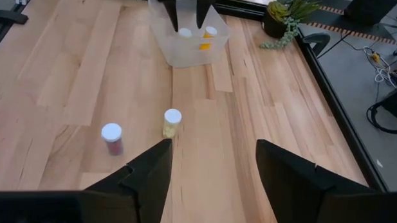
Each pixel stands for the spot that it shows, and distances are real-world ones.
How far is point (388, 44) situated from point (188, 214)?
3.670 meters

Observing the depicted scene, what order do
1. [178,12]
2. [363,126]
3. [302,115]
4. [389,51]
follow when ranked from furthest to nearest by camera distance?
[389,51], [363,126], [178,12], [302,115]

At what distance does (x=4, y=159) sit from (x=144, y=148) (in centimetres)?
19.3

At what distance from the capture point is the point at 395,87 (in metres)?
2.214

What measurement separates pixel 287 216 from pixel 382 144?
2.178m

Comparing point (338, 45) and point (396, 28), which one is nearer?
point (338, 45)

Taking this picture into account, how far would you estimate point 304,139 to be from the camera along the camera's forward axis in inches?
17.22

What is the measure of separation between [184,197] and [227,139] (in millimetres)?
134

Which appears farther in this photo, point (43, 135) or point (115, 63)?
point (115, 63)

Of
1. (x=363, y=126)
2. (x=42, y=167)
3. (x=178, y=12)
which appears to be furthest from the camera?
(x=363, y=126)

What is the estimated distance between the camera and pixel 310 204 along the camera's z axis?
0.212 ft

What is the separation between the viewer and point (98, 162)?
0.318 m

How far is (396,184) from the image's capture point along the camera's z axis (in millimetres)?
1479

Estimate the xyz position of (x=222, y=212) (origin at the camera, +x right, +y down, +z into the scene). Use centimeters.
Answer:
(3.8, 15.6, 32.0)

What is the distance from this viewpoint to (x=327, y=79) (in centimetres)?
54.8

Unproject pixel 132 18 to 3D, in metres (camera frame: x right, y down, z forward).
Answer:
(-0.168, -0.235, 0.526)

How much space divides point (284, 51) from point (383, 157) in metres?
1.625

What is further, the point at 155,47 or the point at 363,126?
the point at 363,126

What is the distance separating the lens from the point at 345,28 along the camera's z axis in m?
2.680

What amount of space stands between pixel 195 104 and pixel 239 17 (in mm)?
385

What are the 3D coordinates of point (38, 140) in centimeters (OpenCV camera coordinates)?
(-24.5, 4.5, 31.4)

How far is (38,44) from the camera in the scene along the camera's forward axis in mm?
415

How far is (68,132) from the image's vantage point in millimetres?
332
